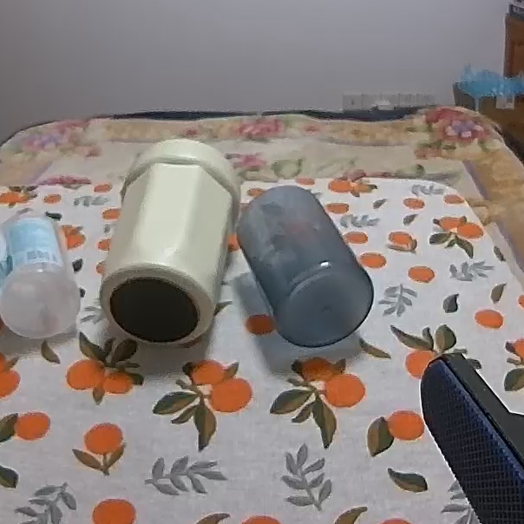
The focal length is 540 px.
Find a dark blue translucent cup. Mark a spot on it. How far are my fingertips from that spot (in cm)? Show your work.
Where the fingertips would meet: at (205, 346), depth ≈ 12.9 cm
Dark blue translucent cup: at (304, 263), depth ≈ 30.1 cm
Ahead = object depth - fingertip depth = 30.1 - 12.9 = 17.2 cm
Right of the fingertips ≈ 5.8 cm
Down from the fingertips ≈ 0.0 cm
Distance = sqrt(ahead^2 + right^2 + down^2) = sqrt(17.2^2 + 5.8^2 + 0.0^2) = 18.2 cm
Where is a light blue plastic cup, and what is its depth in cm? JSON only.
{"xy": [36, 271], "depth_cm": 31.9}
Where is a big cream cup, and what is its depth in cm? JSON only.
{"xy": [167, 253], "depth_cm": 30.0}
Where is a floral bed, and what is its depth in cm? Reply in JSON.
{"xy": [284, 137], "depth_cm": 138.7}
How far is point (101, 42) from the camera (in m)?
2.242
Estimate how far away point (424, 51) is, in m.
2.111
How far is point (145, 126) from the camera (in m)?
1.510
